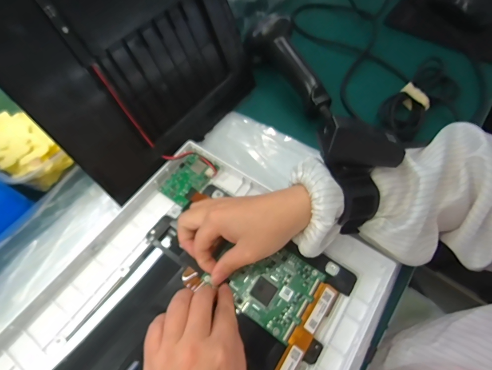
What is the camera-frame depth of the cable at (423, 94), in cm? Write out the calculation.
Opposite edges: (381, 127), (444, 64)
Physical size parallel to the image plane ≈ 12.0 cm
Apparent size = √((444 − 381)² + (127 − 64)²) = 89 px
Focal length ≈ 290 px
Distance from the camera = focal length × physical size / apparent size = 290 × 12.0 / 89 = 39.1 cm
